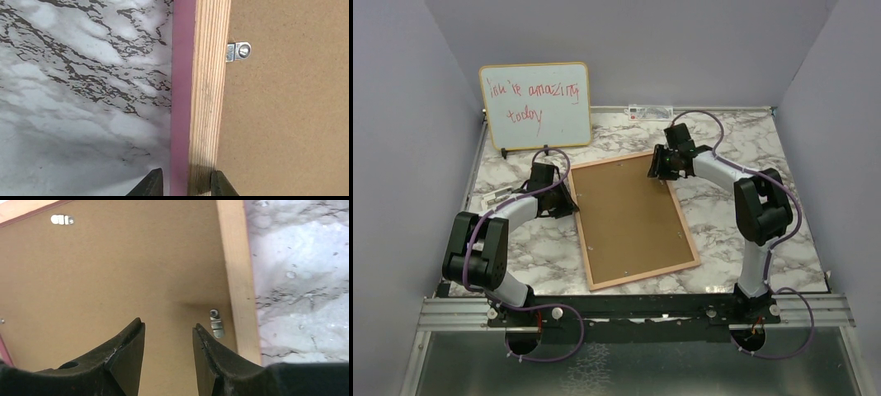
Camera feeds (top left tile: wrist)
Prompt: Is the small silver turn clip at (237,51) right of the gripper or left of it?
Response: right

Prompt: From the camera, how far is the small silver turn clip at (237,51) in metres? Number only.
Response: 0.14

